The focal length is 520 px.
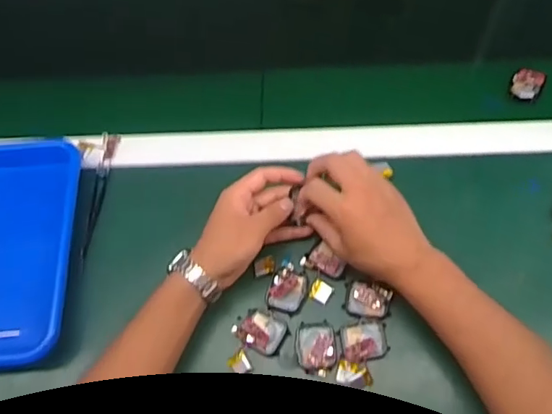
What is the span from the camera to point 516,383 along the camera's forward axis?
0.407 m

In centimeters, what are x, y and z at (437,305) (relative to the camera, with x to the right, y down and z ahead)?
(14.1, 8.7, 45.0)

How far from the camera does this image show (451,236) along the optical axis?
1.851 ft

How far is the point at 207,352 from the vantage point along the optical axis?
508 millimetres

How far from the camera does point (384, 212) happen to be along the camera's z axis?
47.3 centimetres

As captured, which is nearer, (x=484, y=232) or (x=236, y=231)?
(x=236, y=231)

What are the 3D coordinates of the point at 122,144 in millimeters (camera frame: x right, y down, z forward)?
(-181, -74, 628)

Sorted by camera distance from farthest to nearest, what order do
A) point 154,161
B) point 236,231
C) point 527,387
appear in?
point 154,161 → point 236,231 → point 527,387

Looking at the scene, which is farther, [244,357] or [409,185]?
[409,185]

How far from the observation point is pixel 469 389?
0.463 m

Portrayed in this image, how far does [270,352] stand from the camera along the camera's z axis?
0.508 meters

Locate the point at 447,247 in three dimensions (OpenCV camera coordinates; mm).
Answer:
(189, 44, 564)

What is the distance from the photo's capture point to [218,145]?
0.656 m

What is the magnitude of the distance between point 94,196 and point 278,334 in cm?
26.0

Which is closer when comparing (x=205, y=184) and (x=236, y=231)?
(x=236, y=231)

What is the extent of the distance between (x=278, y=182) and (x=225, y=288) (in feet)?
0.389

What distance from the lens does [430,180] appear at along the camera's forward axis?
56.6 centimetres

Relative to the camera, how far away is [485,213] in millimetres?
557

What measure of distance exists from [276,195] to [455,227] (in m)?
0.201

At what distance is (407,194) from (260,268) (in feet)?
0.600

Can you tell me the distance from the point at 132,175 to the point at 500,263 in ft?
1.419

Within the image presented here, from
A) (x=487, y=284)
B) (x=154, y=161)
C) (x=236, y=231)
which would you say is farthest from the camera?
(x=154, y=161)

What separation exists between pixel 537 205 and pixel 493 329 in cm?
18.2
